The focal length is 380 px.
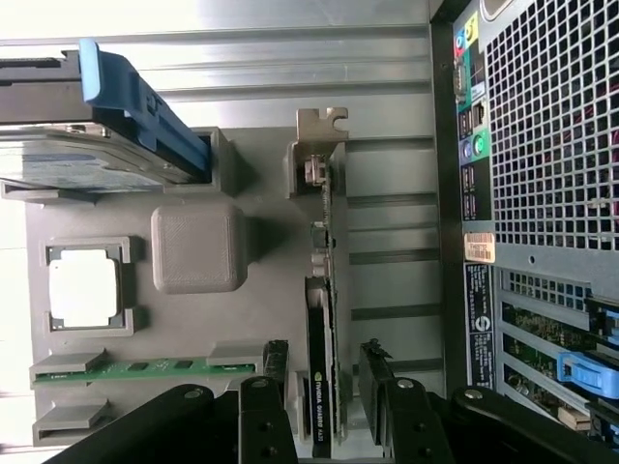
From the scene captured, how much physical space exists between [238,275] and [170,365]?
15.6 centimetres

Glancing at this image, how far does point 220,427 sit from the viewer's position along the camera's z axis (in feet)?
0.320

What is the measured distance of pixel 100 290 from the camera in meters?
0.241

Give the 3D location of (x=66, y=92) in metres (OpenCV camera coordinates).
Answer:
(-0.070, -0.042, 0.109)

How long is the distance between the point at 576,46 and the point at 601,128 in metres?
0.035

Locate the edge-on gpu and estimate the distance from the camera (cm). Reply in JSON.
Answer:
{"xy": [323, 253], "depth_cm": 19.0}

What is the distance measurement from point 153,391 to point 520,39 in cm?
30.0

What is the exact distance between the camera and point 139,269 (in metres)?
0.257

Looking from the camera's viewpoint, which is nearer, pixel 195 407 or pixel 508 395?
pixel 195 407

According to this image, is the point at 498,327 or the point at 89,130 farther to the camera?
the point at 498,327

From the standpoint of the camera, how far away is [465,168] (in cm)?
24.5

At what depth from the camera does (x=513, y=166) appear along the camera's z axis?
0.635 ft

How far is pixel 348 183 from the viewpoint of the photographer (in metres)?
0.269

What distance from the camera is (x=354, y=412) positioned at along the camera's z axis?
0.887ft

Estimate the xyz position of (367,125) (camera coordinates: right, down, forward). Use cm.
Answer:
(4.1, -7.9, 26.9)

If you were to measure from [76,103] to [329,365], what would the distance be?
0.493 ft

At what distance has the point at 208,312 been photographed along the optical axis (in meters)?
0.261

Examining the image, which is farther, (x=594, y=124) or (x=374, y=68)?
(x=374, y=68)
